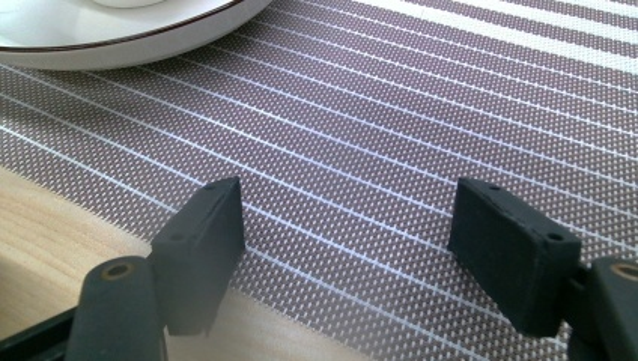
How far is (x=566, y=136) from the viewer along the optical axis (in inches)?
5.02

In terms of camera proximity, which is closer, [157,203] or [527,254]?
[527,254]

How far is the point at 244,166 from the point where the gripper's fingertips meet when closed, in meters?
0.039

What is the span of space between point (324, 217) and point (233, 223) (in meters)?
0.035

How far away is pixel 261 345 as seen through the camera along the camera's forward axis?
0.092 metres

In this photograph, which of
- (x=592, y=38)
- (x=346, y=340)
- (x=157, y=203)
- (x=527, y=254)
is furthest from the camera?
(x=592, y=38)

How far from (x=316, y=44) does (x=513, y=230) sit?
124mm

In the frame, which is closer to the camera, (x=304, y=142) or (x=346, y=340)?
(x=346, y=340)

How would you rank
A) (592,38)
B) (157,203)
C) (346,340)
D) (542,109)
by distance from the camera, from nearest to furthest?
(346,340) → (157,203) → (542,109) → (592,38)

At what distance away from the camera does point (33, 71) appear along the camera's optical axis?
14.7 cm

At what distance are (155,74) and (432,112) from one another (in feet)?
0.401

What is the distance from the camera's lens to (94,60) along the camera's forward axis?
0.114 metres

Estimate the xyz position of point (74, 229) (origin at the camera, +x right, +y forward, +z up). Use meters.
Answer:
(-0.082, 0.109, -0.017)

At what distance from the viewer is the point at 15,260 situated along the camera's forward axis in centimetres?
10.4

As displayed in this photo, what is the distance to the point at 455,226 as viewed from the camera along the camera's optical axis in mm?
92

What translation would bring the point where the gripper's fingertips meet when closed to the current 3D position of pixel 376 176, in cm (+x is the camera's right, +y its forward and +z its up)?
(1.2, 0.6, 0.8)

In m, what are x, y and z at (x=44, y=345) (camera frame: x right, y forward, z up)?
(-0.048, 0.056, -0.029)

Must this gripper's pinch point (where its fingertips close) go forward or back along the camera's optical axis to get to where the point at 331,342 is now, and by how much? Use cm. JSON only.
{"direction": "back", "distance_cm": 2.1}

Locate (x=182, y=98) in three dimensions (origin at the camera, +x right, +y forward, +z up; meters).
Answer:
(-0.058, 0.139, 0.034)

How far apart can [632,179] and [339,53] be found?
124 mm

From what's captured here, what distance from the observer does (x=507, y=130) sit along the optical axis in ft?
0.424

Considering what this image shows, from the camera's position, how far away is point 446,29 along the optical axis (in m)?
0.161

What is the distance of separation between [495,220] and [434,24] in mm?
127

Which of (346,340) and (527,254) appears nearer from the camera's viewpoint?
(527,254)

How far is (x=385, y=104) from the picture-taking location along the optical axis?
0.447 ft

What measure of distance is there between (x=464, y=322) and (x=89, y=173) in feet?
0.449

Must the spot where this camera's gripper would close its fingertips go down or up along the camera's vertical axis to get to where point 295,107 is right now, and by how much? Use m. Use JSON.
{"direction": "up", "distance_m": 0.036}
